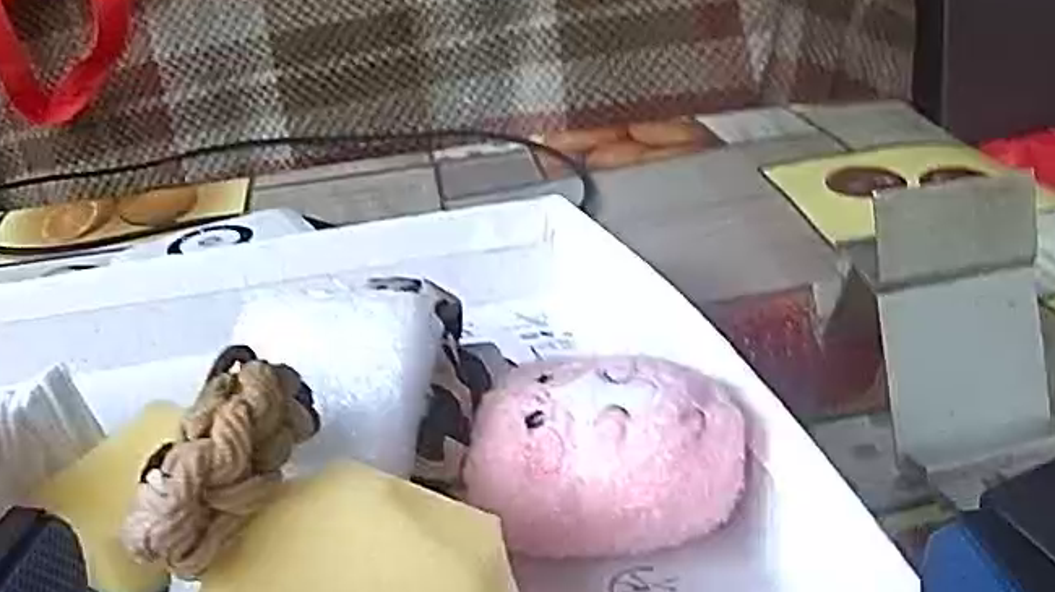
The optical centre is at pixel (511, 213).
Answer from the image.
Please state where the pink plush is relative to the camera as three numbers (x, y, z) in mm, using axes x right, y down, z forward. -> 25, 53, 230
